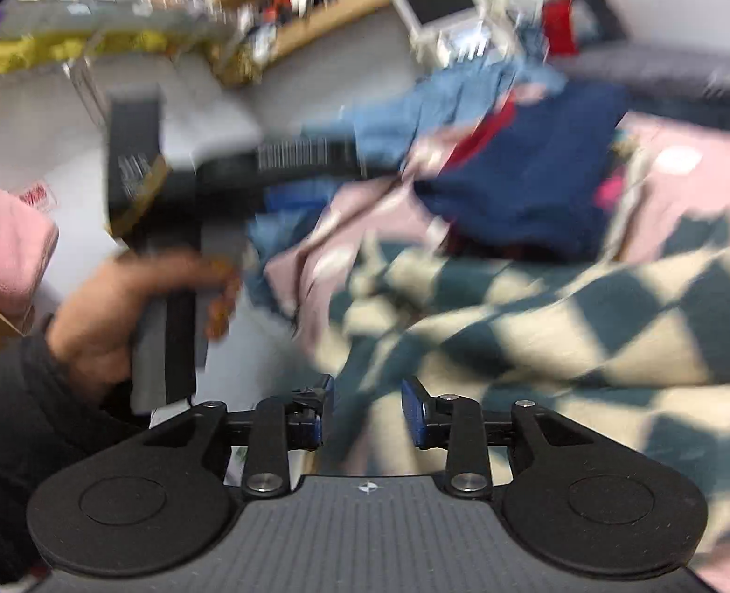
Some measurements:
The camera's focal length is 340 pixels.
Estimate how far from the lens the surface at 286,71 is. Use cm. I'd say 141 centimetres.
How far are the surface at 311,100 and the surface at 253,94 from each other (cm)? Somewhere around 30 centimetres.
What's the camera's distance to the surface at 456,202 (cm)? Estimated at 30 centimetres.
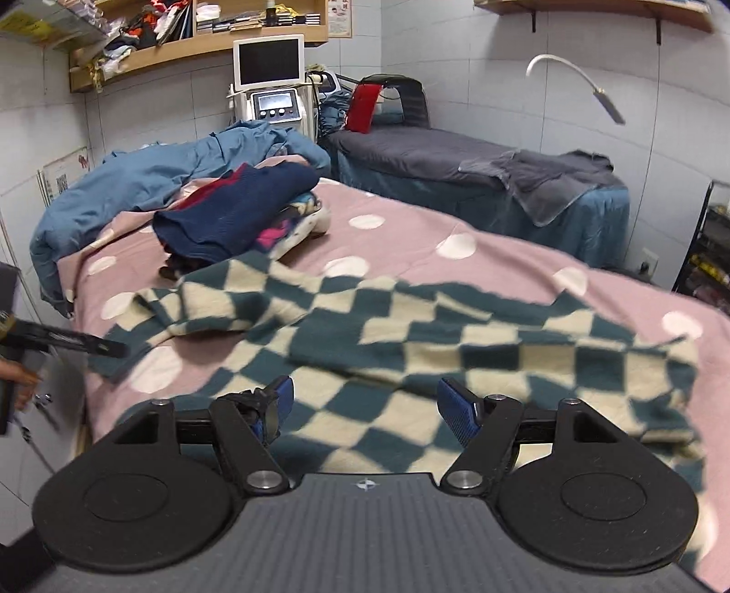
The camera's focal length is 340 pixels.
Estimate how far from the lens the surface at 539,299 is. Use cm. I'd say 41 centimetres.
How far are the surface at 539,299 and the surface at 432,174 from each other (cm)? Somewhere around 83 centimetres.
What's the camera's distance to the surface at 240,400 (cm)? Estimated at 9 centimetres.
